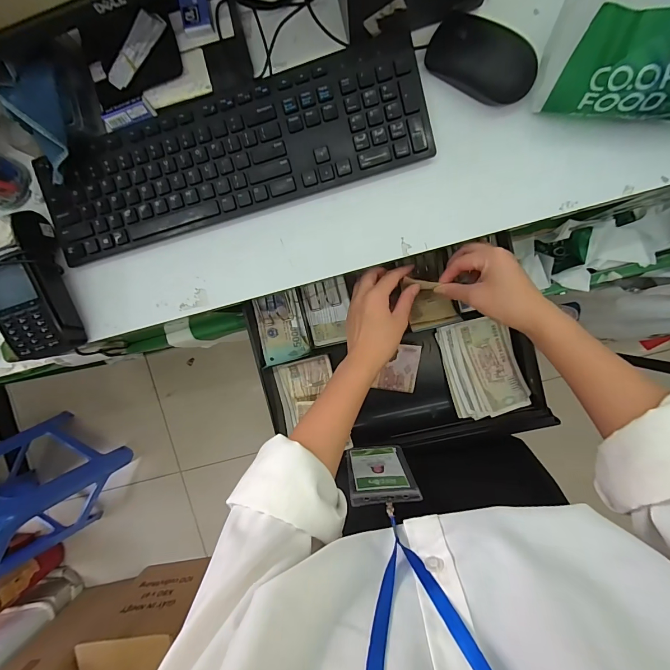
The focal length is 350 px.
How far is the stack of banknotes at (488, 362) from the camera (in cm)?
46.2
